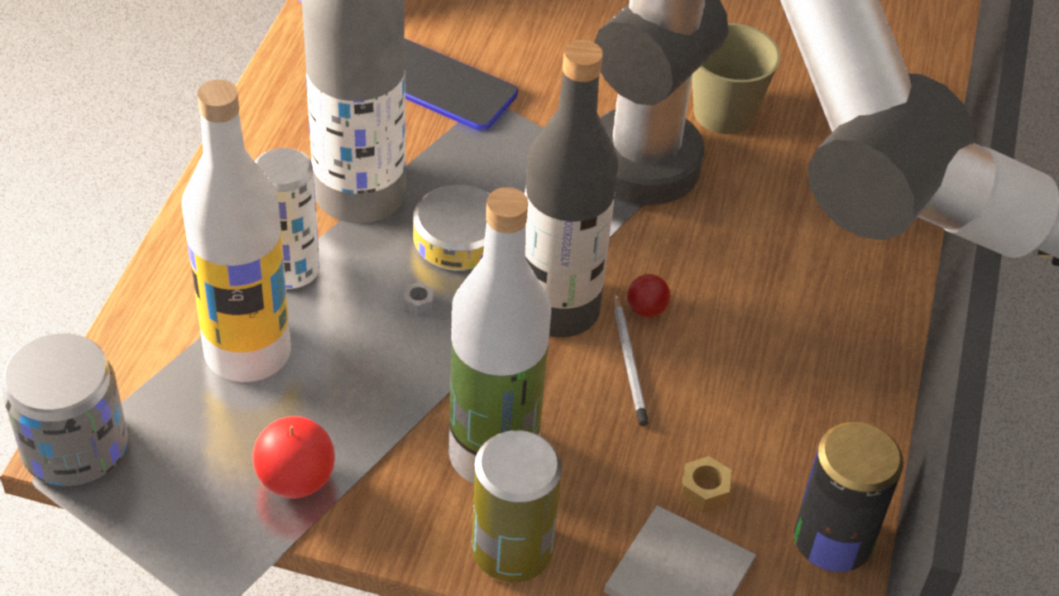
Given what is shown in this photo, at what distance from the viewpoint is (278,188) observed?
1.44m

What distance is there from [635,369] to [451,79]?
411 millimetres

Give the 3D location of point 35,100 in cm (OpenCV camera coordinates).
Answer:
(-76.4, -30.5, 260.8)

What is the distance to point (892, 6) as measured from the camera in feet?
6.12

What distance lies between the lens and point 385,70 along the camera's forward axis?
1.47 meters

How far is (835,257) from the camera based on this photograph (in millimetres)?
1607

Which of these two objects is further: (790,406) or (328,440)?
(790,406)

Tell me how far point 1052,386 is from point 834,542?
1.10 metres

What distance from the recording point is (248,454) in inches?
55.82

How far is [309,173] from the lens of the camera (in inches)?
57.28

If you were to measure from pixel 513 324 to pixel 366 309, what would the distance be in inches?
11.73

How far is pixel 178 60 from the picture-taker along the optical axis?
2.69m

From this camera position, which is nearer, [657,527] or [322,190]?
[657,527]

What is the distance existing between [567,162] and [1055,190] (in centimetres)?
38.0

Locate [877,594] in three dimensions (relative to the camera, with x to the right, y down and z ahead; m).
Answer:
(0.280, 0.239, 1.361)

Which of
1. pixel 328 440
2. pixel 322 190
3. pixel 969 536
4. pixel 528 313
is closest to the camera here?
pixel 528 313

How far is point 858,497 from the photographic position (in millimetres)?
1289
